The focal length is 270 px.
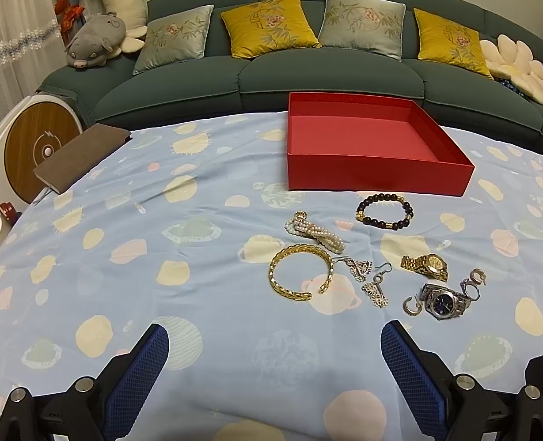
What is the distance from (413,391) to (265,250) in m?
0.203

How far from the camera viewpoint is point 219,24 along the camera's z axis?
117.9 cm

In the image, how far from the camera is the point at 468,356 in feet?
0.528

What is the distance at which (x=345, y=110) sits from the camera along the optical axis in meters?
0.474

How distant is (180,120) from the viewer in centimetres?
104.6

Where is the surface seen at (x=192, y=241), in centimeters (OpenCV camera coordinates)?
(-8.3, 2.1, 28.0)

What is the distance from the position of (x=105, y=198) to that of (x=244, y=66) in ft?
2.884

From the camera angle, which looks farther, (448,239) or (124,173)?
(124,173)

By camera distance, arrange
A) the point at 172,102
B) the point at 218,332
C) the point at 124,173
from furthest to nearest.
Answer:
1. the point at 172,102
2. the point at 124,173
3. the point at 218,332

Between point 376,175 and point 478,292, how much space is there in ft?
0.568

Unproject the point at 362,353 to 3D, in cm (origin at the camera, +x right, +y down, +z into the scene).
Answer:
(6.9, 9.9, 18.1)

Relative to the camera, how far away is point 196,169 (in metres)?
0.378

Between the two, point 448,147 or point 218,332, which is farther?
point 448,147

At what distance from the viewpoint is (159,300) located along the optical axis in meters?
0.228

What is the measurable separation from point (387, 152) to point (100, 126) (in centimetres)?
61.5

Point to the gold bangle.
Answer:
(302, 270)

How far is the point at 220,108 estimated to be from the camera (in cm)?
99.6

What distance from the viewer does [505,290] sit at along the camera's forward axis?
19.7 centimetres
